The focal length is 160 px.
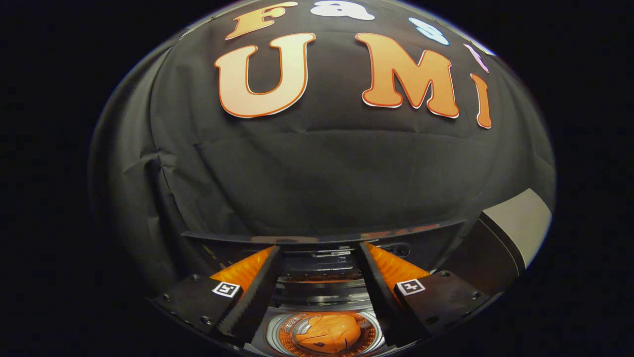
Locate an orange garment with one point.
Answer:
(328, 333)

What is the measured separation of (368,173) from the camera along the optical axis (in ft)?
1.608

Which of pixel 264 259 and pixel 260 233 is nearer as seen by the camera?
pixel 264 259

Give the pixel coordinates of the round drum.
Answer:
(273, 333)

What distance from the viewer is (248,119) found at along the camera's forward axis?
417mm

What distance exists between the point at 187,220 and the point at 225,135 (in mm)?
420

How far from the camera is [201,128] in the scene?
1.392 ft

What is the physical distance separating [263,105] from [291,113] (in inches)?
3.60

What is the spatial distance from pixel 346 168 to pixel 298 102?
0.264m

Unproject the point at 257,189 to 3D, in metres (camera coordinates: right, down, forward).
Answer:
(-0.222, 0.016, 0.532)

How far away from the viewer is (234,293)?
0.059 metres

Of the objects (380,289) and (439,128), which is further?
(439,128)

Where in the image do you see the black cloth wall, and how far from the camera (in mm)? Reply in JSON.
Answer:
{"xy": [322, 173], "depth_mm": 494}

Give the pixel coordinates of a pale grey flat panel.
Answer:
[522, 225]

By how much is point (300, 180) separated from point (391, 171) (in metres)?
0.290

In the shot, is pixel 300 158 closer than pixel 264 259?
No

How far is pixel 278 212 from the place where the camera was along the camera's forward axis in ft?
1.879

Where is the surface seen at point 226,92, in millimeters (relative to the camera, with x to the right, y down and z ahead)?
(-302, -334, 366)

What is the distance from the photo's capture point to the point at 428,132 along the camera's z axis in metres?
0.419

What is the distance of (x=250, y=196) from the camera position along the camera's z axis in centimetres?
54.8

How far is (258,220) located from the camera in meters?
0.599
